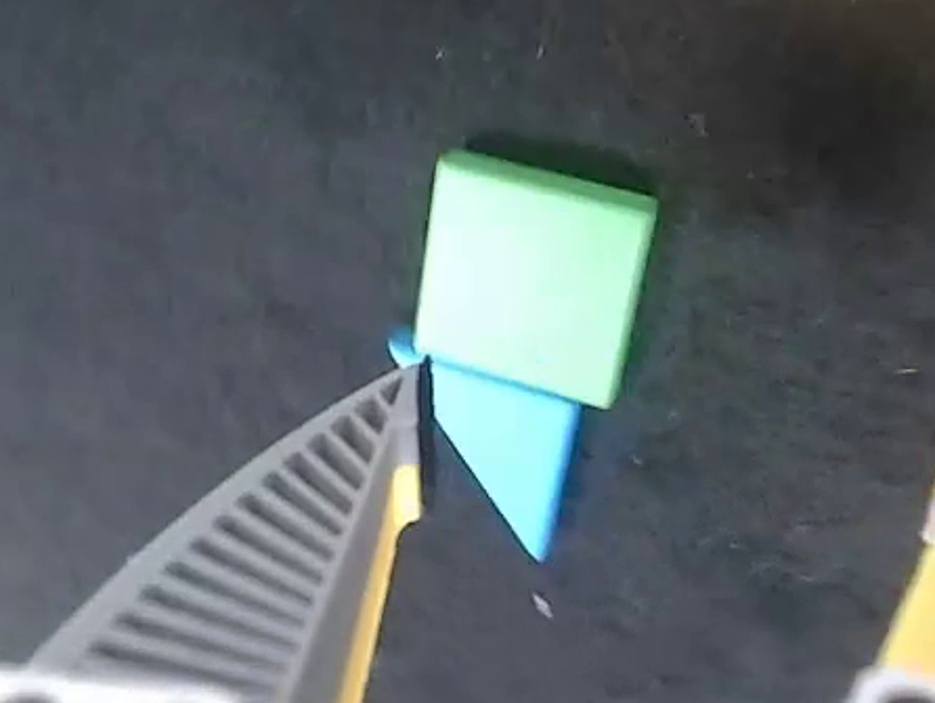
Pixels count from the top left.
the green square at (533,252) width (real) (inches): 1.4
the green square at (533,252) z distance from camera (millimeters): 154
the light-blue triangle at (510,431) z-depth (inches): 6.6
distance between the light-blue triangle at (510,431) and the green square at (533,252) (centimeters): 3.4
